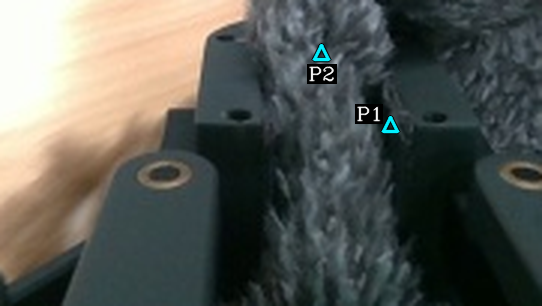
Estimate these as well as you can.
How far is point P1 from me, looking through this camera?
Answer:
0.088 meters
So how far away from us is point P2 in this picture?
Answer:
0.091 meters
